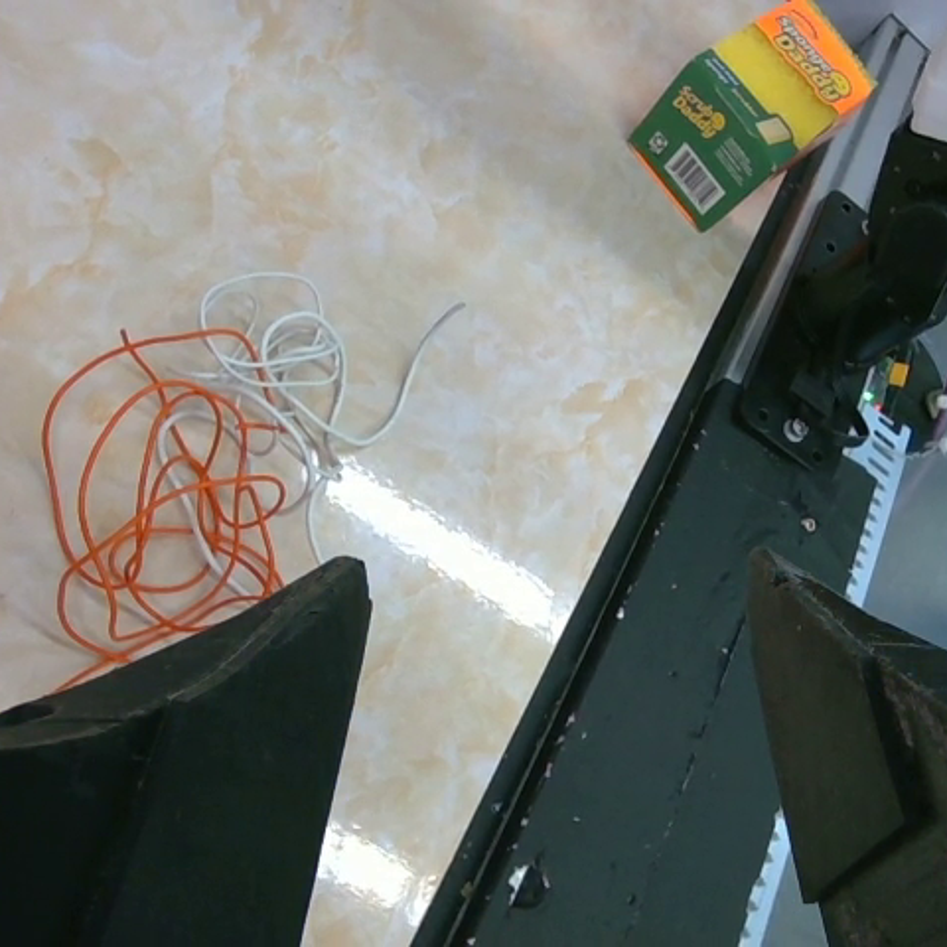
If the goal is to get the barcode nearer the photo's vertical midline, should I tap its right or left side?
right
In a horizontally flipped print of this photo, which half, right or left, should you tell a friend to check for the barcode?
left
To reach the box at (768,93) from the image centre, should the gripper move towards or away from the image's right edge?
towards
